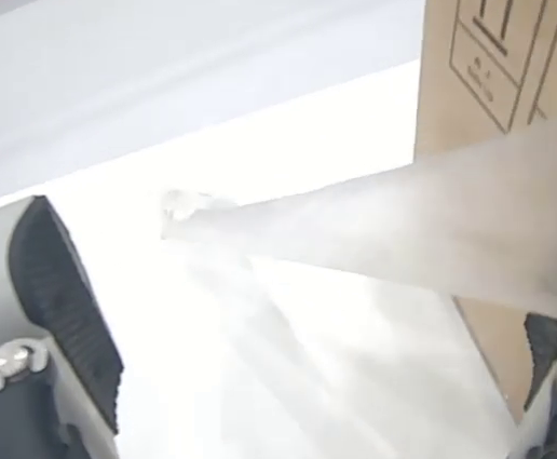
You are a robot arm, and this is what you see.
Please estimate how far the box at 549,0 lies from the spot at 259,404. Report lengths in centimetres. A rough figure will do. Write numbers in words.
Seventeen centimetres
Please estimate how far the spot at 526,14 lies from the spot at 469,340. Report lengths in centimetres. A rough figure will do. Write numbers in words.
Fourteen centimetres
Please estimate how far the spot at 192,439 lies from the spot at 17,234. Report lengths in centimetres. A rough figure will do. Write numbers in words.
Thirteen centimetres
